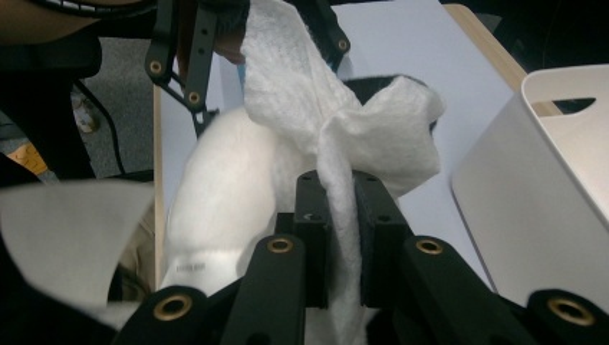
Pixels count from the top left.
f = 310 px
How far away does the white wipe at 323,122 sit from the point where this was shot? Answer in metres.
About 0.098 metres.

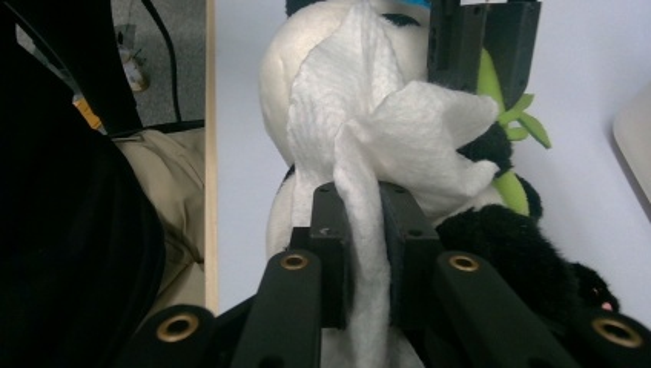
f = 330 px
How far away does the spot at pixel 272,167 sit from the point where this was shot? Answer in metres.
About 0.263 metres.

